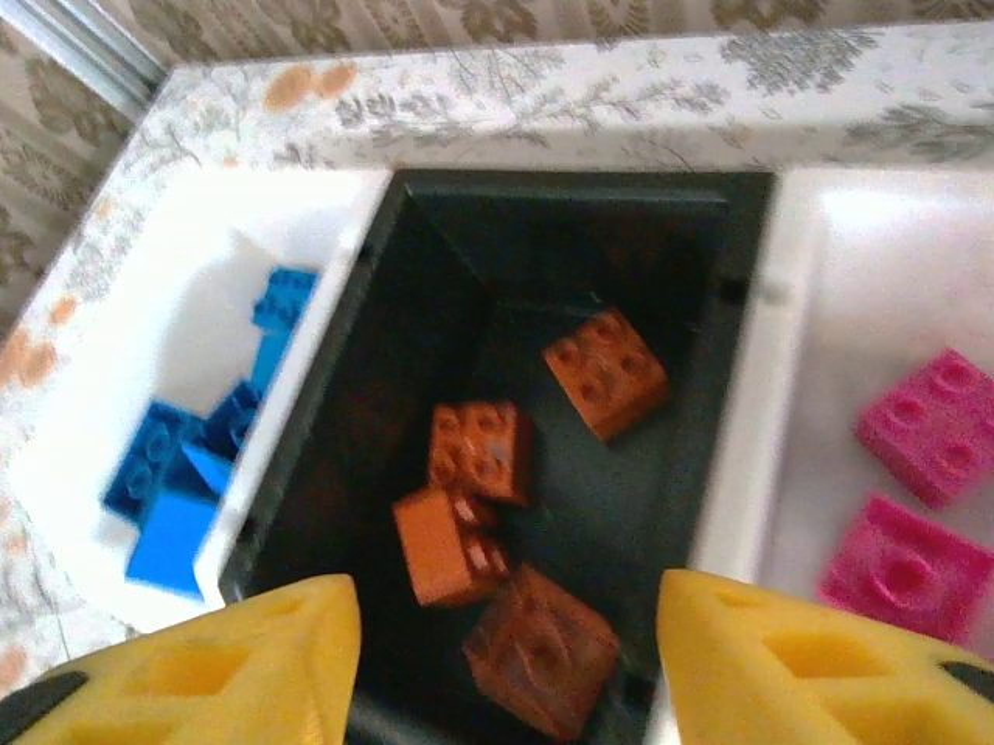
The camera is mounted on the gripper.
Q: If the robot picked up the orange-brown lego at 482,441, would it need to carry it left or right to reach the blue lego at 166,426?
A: left
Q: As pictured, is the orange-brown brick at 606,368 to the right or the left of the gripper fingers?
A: right
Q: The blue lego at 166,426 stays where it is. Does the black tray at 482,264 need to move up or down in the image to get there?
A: down
